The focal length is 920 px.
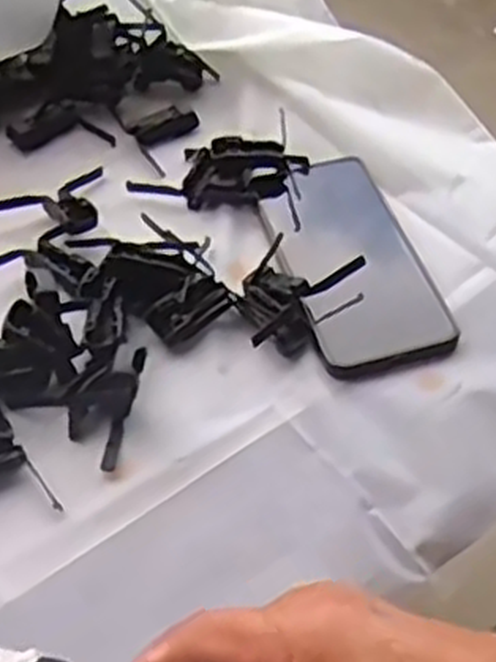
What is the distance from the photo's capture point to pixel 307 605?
10.93 inches

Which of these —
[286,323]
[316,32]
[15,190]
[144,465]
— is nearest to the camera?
[144,465]

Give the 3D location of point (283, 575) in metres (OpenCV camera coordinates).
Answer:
(0.016, 0.111, 0.408)

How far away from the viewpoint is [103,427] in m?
0.477

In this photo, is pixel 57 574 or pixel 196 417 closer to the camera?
pixel 57 574

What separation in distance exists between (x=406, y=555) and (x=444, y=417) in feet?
0.262

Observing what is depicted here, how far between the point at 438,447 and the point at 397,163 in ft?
0.735

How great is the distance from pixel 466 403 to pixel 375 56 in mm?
307

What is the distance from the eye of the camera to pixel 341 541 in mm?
421

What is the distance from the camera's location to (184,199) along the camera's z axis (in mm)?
590

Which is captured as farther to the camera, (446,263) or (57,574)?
(446,263)

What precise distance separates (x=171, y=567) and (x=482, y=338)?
0.703 feet

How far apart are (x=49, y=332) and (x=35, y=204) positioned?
13.1 cm

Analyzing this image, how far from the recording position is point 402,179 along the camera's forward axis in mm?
593

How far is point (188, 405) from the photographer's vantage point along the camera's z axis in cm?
48.0

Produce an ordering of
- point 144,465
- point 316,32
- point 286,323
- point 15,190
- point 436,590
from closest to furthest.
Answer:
point 436,590
point 144,465
point 286,323
point 15,190
point 316,32

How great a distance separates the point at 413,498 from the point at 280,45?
376mm

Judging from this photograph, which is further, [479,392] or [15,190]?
[15,190]

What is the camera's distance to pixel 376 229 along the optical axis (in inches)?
22.05

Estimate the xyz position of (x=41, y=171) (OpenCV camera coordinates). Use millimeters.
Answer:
(-134, -103, 617)

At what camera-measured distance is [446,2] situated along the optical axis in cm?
179.4

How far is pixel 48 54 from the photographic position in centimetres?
66.7

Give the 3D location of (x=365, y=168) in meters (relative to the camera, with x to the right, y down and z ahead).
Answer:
(0.076, -0.103, 0.596)
